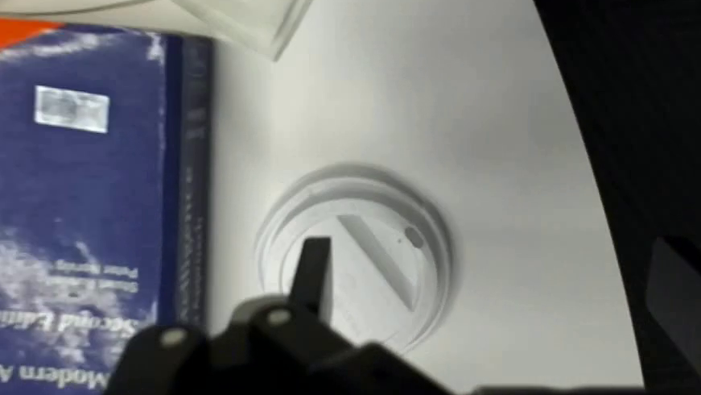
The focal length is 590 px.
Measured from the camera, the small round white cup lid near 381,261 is ten inches away.
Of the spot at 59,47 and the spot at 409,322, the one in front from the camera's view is the spot at 59,47.
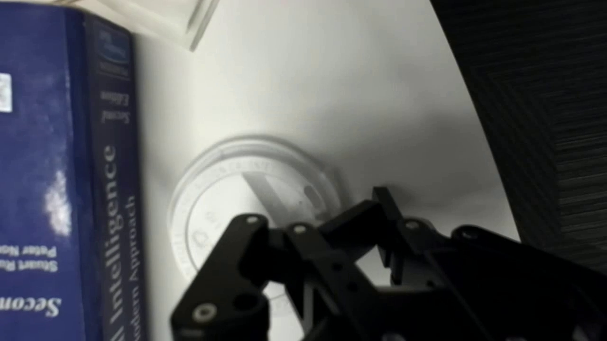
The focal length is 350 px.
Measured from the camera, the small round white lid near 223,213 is seven inches away.
